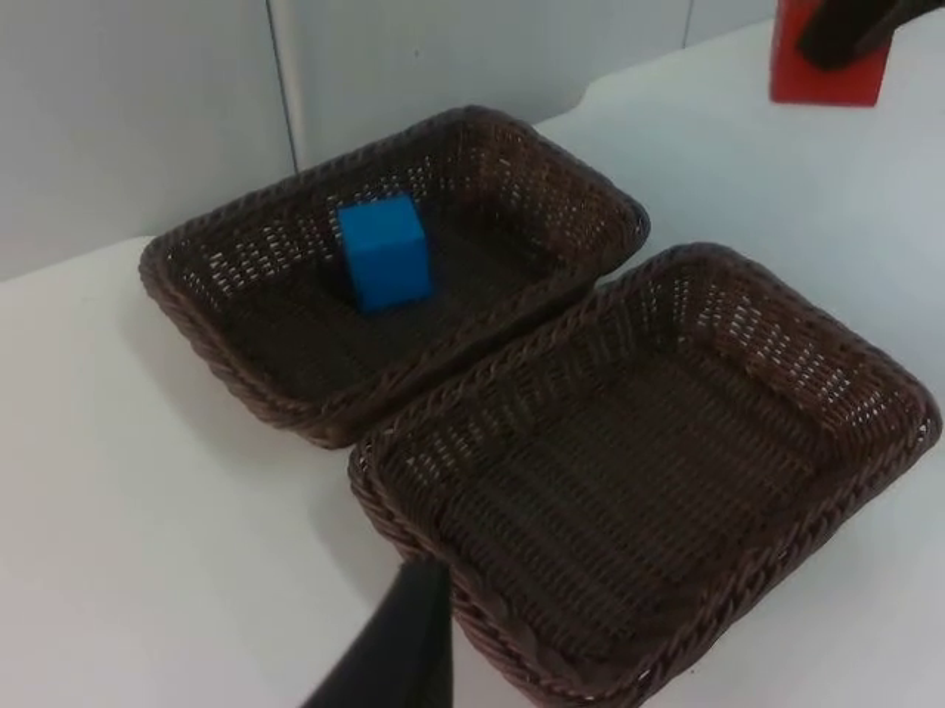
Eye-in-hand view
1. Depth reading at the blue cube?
Close to 57.6 centimeters.
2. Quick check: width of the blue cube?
5.0 centimeters, roughly.
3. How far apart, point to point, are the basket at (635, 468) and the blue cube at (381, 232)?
About 21.7 centimeters, straight-line.
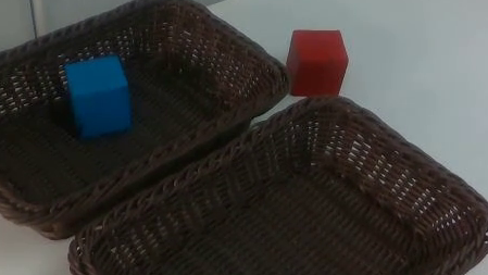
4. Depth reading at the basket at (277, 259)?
Close to 53.3 centimeters.
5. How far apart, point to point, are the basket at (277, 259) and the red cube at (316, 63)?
About 22.0 centimeters, straight-line.
